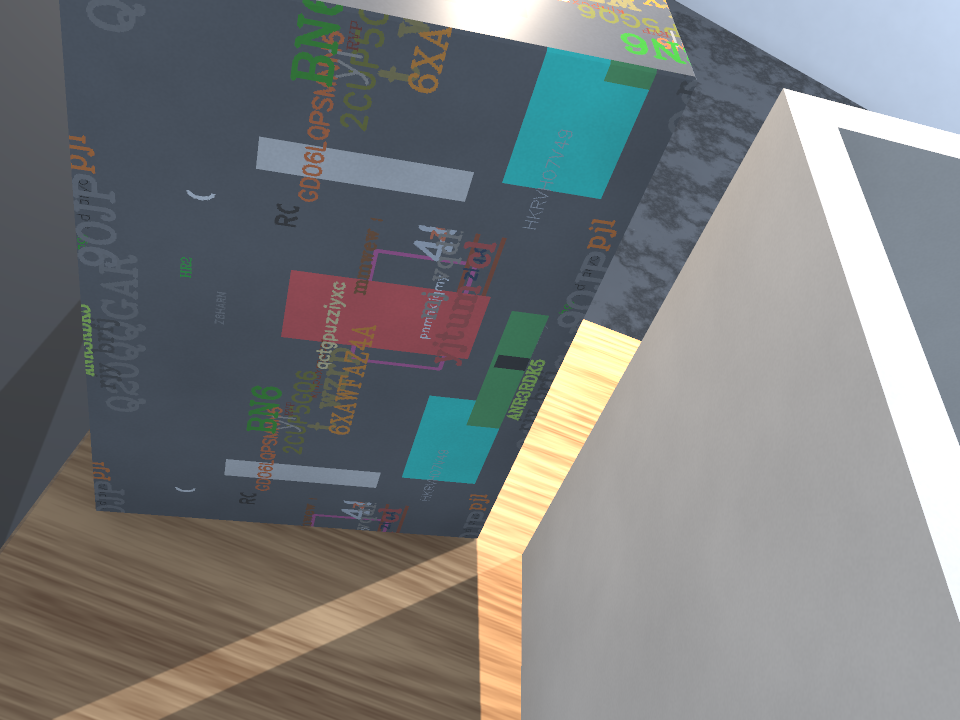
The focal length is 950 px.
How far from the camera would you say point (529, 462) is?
416 millimetres

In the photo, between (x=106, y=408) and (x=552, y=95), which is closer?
(x=552, y=95)

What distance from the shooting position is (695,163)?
88.46 inches

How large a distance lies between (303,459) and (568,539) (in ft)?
0.316

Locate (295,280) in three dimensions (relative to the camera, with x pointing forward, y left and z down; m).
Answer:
(0.270, 0.052, -0.022)

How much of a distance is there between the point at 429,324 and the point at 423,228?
0.125 ft

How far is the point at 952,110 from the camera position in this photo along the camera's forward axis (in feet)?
8.323

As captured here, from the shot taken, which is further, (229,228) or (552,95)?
(229,228)

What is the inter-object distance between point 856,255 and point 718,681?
0.301 ft

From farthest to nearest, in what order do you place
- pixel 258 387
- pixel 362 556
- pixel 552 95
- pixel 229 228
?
pixel 362 556 → pixel 258 387 → pixel 229 228 → pixel 552 95

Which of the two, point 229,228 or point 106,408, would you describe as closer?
point 229,228

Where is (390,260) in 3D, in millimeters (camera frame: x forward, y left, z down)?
(266, 25, -28)

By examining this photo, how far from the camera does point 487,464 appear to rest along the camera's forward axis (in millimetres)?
344

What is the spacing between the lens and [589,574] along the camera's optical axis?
0.296m

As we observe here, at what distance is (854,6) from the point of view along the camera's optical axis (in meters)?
2.542

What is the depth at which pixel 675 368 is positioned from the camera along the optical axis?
10.20 inches

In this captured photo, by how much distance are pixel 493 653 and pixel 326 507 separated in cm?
8.2

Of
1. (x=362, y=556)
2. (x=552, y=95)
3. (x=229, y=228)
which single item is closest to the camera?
(x=552, y=95)

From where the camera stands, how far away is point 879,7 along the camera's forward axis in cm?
250.9

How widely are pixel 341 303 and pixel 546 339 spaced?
0.211 feet

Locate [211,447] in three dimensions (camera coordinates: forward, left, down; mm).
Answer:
(325, 92, 30)

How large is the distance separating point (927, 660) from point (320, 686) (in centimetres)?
23.5

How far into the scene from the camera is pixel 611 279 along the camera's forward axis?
6.184ft
